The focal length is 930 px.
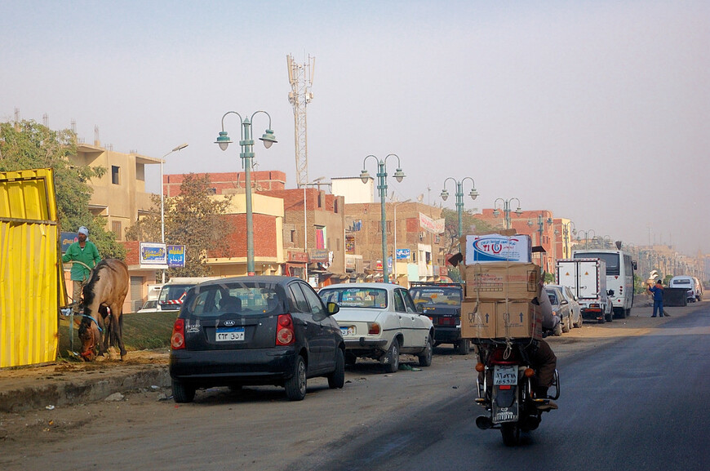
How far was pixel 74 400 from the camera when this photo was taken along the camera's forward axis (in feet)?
39.9

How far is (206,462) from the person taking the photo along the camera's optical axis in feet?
26.4

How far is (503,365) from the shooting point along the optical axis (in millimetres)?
8664

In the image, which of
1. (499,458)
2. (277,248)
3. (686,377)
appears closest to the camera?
(499,458)

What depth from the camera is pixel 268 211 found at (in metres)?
71.5

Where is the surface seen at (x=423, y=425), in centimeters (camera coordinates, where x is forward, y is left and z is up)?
(999, -74, -205)

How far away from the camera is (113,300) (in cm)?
1555

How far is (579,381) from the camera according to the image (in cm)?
1427

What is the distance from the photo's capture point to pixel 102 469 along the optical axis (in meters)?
7.82

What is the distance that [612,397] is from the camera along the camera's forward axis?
12.0m

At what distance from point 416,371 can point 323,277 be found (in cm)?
6221

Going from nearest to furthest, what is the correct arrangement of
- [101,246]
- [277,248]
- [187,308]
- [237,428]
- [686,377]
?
[237,428]
[187,308]
[686,377]
[101,246]
[277,248]

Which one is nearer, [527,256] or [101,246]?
[527,256]

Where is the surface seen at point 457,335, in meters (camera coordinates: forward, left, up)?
(21.19, -2.34, -2.27)

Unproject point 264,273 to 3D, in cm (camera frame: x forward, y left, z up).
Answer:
(7106, 691, -288)

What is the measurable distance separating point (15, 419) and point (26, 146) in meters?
43.5

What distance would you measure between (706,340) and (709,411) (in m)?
14.6

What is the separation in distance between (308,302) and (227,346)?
1769 millimetres

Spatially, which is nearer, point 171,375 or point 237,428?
point 237,428

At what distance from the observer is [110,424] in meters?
10.7

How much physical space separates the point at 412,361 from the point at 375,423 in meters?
10.0

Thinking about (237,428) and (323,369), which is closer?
(237,428)

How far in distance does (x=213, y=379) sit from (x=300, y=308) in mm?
1610
